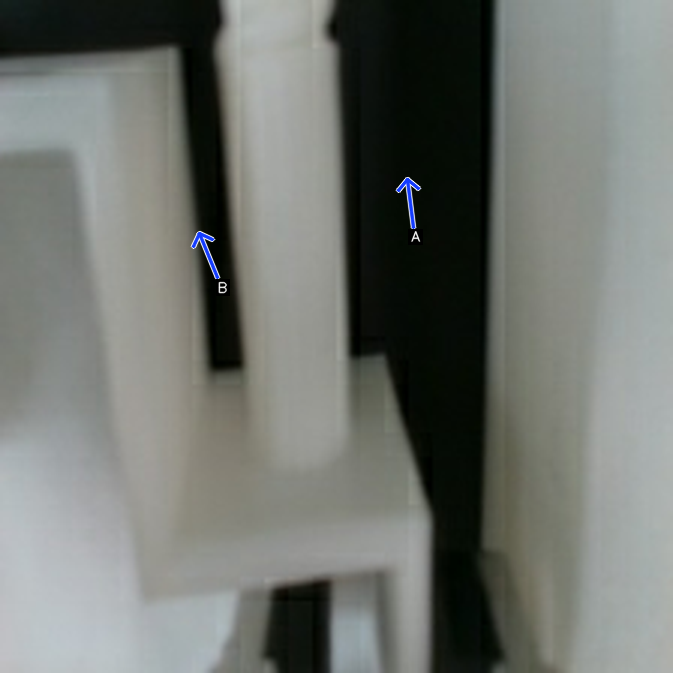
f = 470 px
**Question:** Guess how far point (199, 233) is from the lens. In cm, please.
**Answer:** 7.6

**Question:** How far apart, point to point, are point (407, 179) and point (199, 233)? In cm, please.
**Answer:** 3.4

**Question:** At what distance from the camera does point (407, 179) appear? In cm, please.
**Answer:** 8.0

